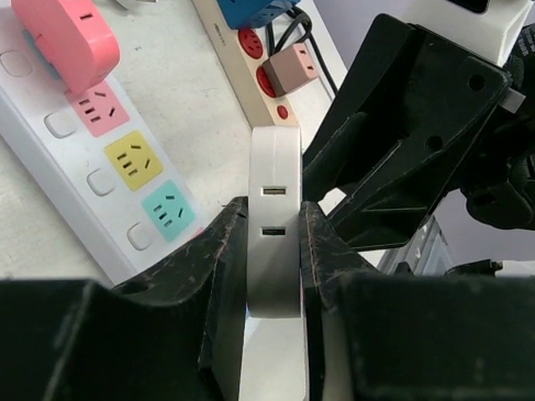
If the photo were rotated 360 degrees, which side would the white plastic power strip seen at 87,145 end up on, left or right? -> Left.
Suppose a depth sensor's output is colored so far things are bright and near things are dark. Which of the beige power strip seen at 265,110 or the white plastic power strip seen at 87,145 shows up darker? -> The white plastic power strip.
Which way should the white plastic power strip seen at 87,145 be pushed to move it toward the middle of the photo, right or left? -> Right.
Suppose this picture is shown in an ordinary, unmirrored preview. Does the pink rectangular plug block seen at 60,17 appear on the right or left side of the beige power strip seen at 265,110? -> Left.
To push the beige power strip seen at 265,110 closer to the pink rectangular plug block seen at 60,17, which way in the camera image should the gripper shove it, left or right? -> Left.
